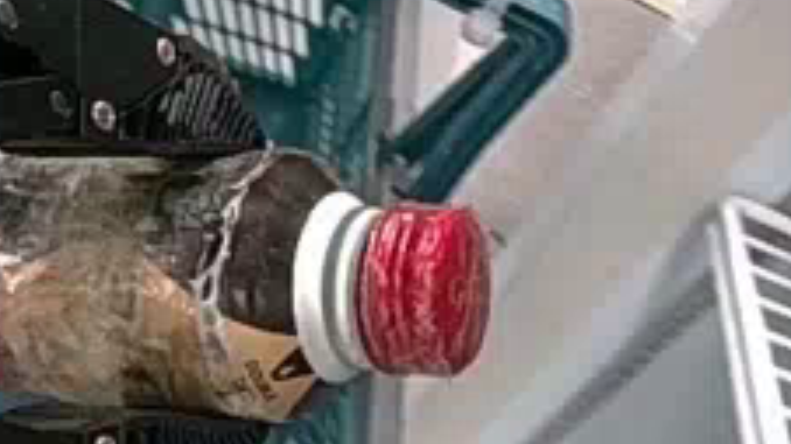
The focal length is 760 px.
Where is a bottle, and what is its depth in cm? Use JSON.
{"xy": [141, 284], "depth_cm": 16.0}
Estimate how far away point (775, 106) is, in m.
0.308
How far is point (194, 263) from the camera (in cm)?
15.7
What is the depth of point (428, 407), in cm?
49.4
